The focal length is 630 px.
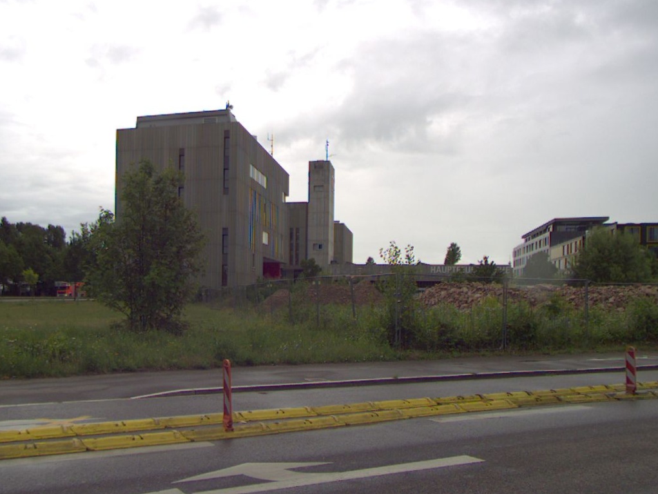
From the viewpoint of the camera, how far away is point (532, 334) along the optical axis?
18.6 metres

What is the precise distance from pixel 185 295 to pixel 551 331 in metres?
10.7

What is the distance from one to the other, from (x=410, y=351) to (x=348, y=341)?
158 centimetres

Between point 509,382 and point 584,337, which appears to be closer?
point 509,382

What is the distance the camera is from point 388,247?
16.7 meters

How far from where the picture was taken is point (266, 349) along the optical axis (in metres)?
13.4

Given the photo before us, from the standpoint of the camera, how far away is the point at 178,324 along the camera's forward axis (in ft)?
64.6

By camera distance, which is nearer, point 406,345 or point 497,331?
point 406,345

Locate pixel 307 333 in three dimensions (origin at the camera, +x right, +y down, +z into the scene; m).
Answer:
(-0.69, 2.50, 19.21)

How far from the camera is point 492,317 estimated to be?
17.7m

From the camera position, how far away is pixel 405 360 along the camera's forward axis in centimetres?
1435

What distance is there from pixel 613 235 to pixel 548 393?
64.6m

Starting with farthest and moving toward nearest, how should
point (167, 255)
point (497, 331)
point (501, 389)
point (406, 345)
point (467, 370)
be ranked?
point (167, 255), point (497, 331), point (406, 345), point (467, 370), point (501, 389)

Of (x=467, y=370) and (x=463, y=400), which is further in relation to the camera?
(x=467, y=370)

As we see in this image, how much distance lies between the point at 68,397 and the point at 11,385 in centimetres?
128

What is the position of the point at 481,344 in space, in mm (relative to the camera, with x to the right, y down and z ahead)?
(3926, 2476, 17464)

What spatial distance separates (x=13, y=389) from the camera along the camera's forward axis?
28.8 feet

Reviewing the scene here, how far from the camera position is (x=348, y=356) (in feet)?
46.7

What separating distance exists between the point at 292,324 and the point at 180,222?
4910 millimetres

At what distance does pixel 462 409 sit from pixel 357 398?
4.88 feet

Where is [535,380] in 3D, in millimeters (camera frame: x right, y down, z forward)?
(3672, 2337, 12178)

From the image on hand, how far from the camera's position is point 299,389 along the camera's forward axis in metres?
10.1

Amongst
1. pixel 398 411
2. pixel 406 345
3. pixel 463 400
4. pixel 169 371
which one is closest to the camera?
pixel 398 411
